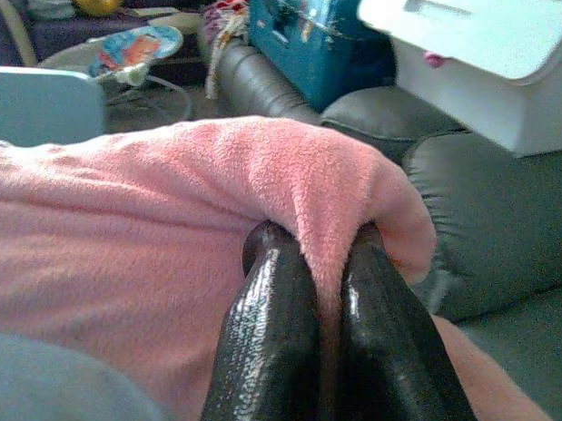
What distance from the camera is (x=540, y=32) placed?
38.3 centimetres

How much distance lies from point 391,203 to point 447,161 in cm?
46.0

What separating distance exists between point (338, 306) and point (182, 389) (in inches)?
1.71

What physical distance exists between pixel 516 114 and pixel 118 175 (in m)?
0.504

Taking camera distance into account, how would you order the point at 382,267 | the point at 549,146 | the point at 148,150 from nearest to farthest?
the point at 382,267, the point at 148,150, the point at 549,146

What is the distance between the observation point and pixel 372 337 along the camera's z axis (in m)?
0.059

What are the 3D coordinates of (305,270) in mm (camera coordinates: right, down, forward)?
(4, 11, 68)

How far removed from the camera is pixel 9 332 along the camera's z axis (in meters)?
0.091

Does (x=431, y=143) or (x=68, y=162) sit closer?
(x=68, y=162)

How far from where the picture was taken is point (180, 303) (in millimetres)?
96

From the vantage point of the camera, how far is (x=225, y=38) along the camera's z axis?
126.0cm

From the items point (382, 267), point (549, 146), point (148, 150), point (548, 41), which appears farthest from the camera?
point (549, 146)

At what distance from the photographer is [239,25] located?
123.3 cm

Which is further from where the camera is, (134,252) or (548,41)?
(548,41)

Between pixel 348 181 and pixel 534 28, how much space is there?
441mm

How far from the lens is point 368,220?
0.268 ft

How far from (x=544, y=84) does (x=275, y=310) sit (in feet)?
1.571

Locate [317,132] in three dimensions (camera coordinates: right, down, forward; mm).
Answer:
(10, -21, 97)

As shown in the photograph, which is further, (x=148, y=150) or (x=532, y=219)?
(x=532, y=219)

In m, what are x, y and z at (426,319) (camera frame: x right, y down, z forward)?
(0.025, 0.019, 0.063)

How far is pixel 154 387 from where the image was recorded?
0.275 ft

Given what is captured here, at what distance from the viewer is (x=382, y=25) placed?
1.909 feet

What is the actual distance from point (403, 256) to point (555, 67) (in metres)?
0.407
